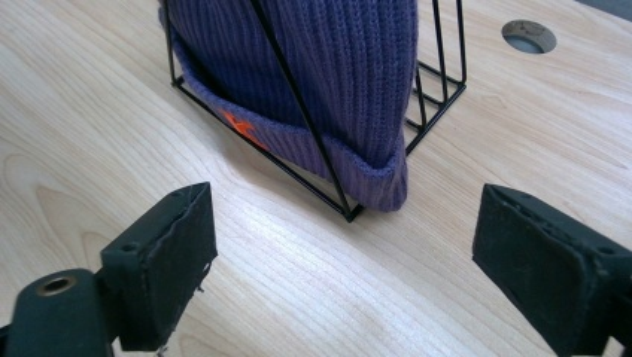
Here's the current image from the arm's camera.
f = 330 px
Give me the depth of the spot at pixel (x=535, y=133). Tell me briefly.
I'd say 24.9 centimeters.

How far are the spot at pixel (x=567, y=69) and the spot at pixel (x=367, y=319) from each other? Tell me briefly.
approx 28.0 centimeters

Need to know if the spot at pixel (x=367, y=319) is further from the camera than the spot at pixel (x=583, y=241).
yes

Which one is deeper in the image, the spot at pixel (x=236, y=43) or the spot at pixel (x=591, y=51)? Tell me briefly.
The spot at pixel (x=591, y=51), it's more distant.

